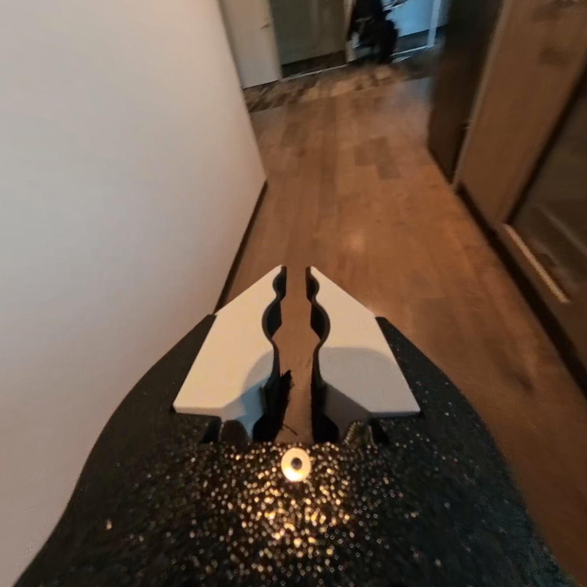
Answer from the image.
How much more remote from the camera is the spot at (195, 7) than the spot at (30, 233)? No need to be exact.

around 69 centimetres

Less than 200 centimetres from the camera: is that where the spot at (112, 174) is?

yes

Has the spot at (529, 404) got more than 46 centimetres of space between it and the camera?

yes

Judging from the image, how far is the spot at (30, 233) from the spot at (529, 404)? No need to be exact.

around 151 centimetres

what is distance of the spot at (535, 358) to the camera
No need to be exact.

around 92 centimetres

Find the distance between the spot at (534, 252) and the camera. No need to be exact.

around 102 centimetres

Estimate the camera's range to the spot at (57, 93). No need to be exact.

around 63 centimetres

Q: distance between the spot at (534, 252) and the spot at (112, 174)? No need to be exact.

around 160 centimetres

